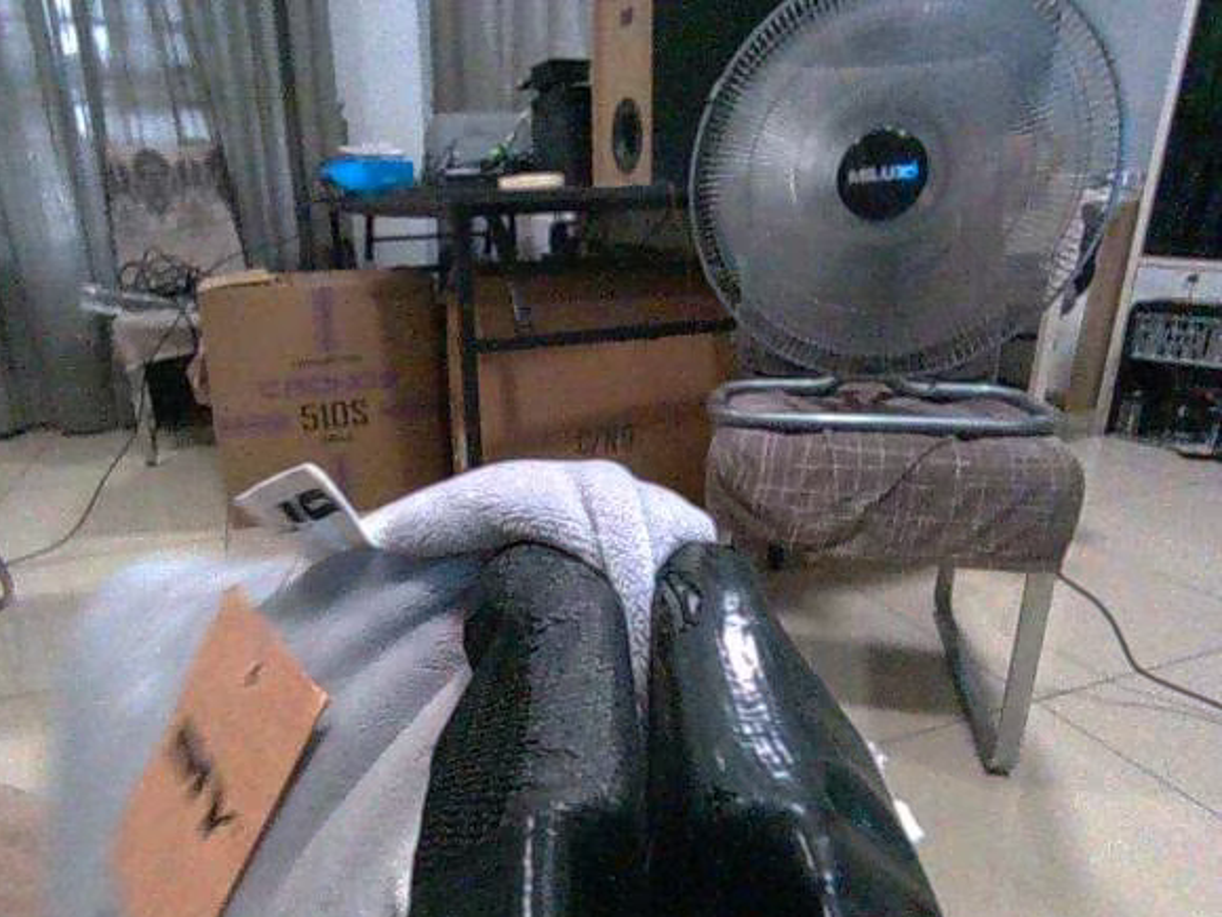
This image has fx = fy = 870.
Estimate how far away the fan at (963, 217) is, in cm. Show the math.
Physical size ≈ 45.0 cm
Edge pixels: (694, 217), (1109, 217)
Size in pixels = 1109 − 694 = 415 px
Distance from the camera = focal length × physical size ÷ size in pixels = 870 × 45.0 ÷ 415 = 94.3 cm
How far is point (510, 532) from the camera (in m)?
0.09
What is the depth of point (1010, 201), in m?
0.93
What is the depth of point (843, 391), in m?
1.17
